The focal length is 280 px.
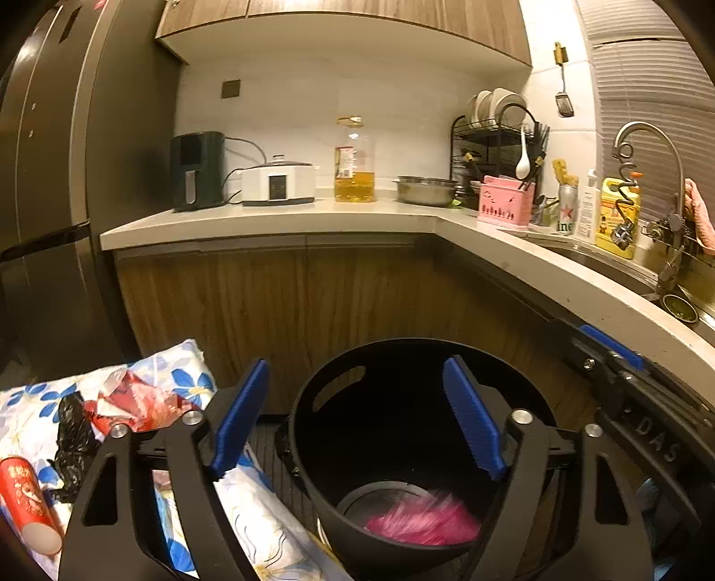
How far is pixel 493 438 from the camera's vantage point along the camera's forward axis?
7.0cm

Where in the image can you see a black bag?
(74,443)

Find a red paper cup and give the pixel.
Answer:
(27,505)

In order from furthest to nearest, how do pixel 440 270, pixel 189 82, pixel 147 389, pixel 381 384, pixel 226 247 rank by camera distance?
pixel 189 82 → pixel 440 270 → pixel 226 247 → pixel 381 384 → pixel 147 389

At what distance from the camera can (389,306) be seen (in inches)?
31.48

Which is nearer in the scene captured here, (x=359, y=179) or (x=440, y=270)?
(x=440, y=270)

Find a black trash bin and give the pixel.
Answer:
(340, 358)

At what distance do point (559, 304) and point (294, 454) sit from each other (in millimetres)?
390

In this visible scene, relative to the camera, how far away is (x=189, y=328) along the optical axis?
0.72m

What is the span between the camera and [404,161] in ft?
3.81

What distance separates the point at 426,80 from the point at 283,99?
0.68 m

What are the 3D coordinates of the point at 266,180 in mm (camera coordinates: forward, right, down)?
(810, -289, -361)

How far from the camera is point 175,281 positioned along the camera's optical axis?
0.66m

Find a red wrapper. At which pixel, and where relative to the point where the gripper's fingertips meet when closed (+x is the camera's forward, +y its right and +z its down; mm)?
[134,402], offset (43, -198, 65)

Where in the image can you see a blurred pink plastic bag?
[425, 521]

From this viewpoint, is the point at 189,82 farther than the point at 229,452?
Yes

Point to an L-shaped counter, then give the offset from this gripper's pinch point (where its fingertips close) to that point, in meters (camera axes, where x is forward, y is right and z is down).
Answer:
(268, 221), offset (0.508, -0.212, -0.207)

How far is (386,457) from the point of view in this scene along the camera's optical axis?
1.214ft

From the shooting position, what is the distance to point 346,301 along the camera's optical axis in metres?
0.77

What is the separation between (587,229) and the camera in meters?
0.62

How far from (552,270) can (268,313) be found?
0.68 metres

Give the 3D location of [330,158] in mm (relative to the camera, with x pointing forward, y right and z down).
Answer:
(1102, -109, -583)

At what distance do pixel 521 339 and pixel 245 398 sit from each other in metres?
0.47
